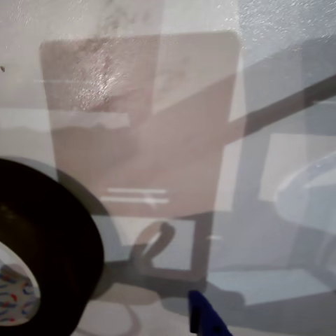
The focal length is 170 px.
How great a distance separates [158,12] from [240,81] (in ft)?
0.139

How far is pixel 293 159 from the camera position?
3.27 inches

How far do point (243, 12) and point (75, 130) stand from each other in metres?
0.090

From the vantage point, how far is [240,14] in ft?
0.208

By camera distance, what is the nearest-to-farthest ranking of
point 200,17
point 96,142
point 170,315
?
point 200,17
point 96,142
point 170,315

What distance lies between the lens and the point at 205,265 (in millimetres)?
118

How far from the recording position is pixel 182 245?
0.377 feet

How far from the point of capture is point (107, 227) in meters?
0.116

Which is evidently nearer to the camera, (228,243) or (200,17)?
(200,17)

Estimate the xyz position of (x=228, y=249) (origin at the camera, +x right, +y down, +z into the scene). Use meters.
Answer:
(0.039, 0.052, 0.109)

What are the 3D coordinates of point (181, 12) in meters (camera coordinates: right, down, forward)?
(0.005, -0.060, 0.066)

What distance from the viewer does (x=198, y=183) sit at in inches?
3.75

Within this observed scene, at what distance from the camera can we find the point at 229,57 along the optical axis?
0.069 m

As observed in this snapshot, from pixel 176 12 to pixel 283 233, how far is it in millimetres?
122

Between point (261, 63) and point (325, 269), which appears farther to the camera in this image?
point (325, 269)

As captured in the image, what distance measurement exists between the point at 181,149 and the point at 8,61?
3.54 inches

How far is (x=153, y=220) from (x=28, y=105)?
0.296ft

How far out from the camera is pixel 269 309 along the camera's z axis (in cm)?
12.8

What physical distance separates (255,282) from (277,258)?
0.087 feet

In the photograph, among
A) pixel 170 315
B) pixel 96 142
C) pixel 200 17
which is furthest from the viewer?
pixel 170 315

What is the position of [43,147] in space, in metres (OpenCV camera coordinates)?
(-0.068, -0.011, 0.096)

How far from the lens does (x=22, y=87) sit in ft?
0.275

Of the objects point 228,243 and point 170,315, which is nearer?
point 228,243
